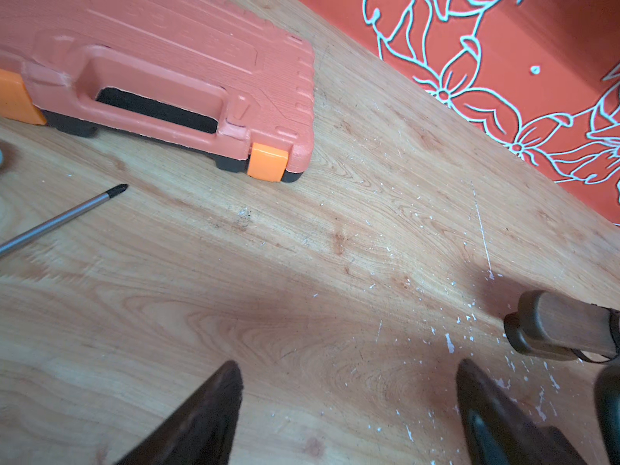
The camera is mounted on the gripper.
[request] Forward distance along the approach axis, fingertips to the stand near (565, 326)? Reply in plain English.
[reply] The forward distance from the fingertips along the gripper's axis to the stand near (565, 326) is 11.6 cm.
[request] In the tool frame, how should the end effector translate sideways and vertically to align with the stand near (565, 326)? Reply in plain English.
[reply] The sideways and vertical offset from the gripper's axis to the stand near (565, 326) is 20.6 cm to the right and 10.2 cm down.
